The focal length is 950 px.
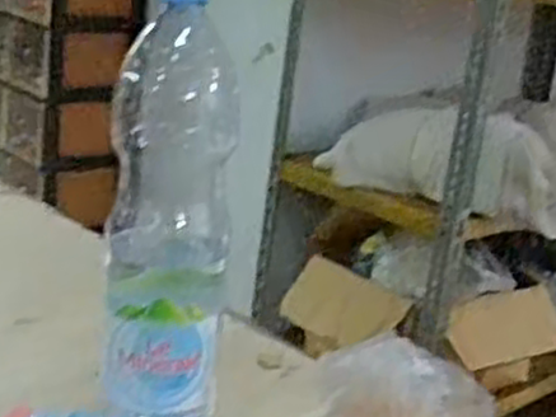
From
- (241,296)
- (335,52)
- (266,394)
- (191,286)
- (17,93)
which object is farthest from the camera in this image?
(17,93)

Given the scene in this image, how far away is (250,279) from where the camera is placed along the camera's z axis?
6.983 feet

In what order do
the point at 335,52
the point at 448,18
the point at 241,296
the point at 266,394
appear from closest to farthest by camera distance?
the point at 266,394 < the point at 448,18 < the point at 335,52 < the point at 241,296

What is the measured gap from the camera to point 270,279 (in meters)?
2.127

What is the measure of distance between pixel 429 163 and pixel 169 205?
1.132 meters

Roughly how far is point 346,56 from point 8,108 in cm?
99.3

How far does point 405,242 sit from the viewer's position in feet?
5.933

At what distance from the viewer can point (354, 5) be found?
6.186 ft

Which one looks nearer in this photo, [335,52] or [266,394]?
[266,394]

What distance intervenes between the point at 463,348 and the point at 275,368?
102.5 cm

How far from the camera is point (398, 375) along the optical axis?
0.621 m

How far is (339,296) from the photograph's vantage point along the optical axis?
1.954m

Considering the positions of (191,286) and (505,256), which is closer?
(191,286)

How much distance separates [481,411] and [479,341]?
1168 mm

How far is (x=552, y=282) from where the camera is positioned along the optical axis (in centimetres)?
192.9

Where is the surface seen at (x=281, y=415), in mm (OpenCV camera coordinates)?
(3, 165, 764)

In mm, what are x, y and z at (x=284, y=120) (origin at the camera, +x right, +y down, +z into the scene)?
(14, -187, 2009)

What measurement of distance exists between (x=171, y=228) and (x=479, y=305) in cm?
123.8

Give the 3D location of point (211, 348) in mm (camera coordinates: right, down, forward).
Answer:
(-46, 99, 677)

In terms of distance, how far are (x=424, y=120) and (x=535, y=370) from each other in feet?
2.150

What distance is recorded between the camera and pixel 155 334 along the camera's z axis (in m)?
0.653

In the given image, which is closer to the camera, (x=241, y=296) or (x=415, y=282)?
(x=415, y=282)

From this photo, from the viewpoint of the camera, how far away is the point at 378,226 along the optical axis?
1871 millimetres
